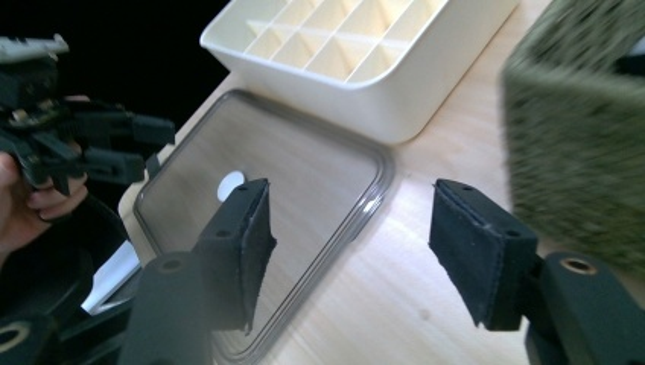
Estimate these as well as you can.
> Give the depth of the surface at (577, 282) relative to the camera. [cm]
roughly 5.9 cm
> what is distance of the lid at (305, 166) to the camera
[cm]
roughly 30.3 cm
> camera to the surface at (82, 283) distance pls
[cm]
roughly 32.1 cm
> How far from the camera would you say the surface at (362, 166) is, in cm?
roughly 27.0 cm
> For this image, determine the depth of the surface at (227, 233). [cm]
roughly 7.1 cm
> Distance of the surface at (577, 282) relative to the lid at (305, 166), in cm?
roughly 25.3 cm
